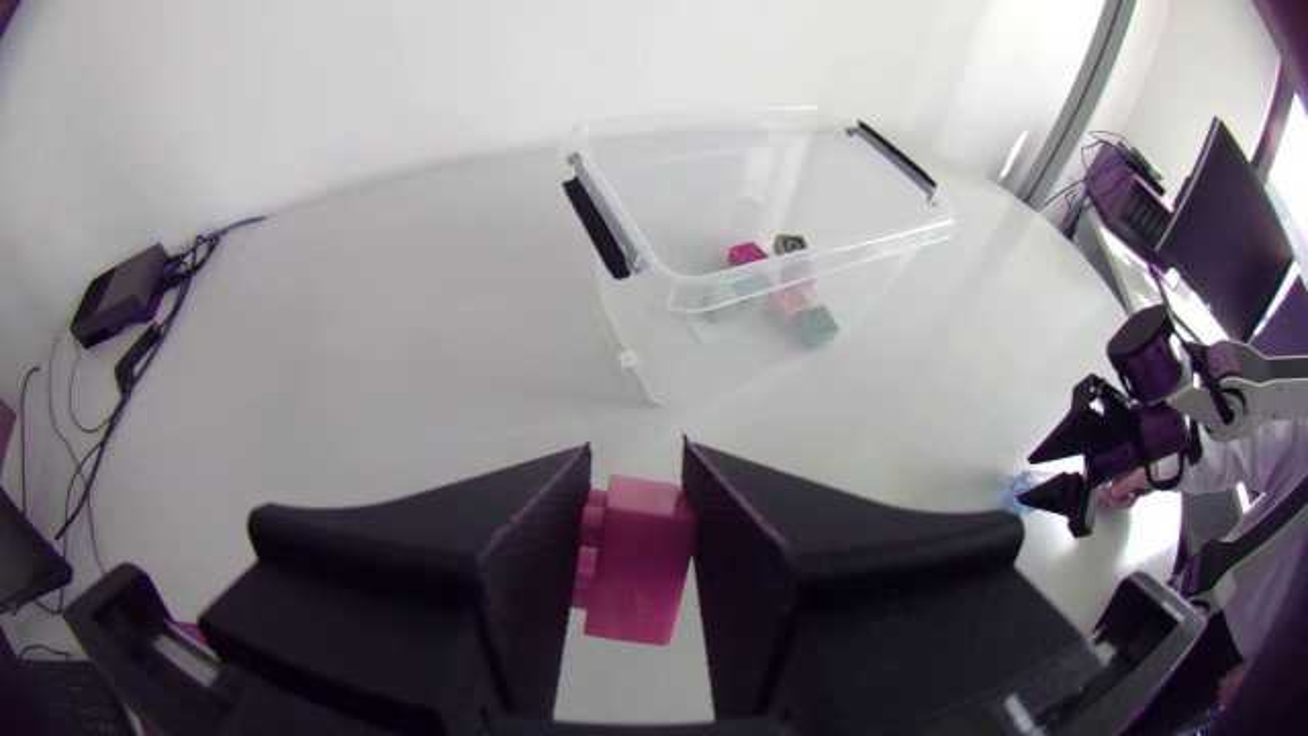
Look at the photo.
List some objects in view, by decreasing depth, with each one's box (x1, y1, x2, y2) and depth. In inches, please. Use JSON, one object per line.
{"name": "clear plastic storage box", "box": [564, 108, 954, 405], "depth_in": 19.3}
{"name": "light blue object", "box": [791, 305, 838, 348], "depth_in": 15.7}
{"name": "light blue object", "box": [732, 274, 773, 296], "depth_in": 9.7}

